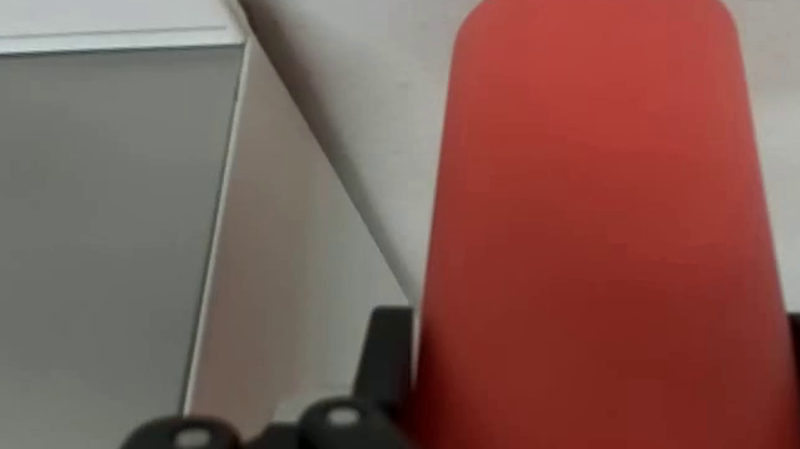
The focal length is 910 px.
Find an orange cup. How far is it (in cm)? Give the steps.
Position in the image: (602, 226)
Edge pixels: (421, 304), (772, 244)
Apparent size = sqrt((772 - 421)^2 + (304 - 244)^2) = 356 px
True size ≈ 6.1 cm
Depth = focal length * true size / apparent size = 910 * 6.1 / 356 = 15.6 cm
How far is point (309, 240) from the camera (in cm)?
27.1
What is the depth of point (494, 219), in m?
0.153
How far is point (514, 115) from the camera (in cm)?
16.2
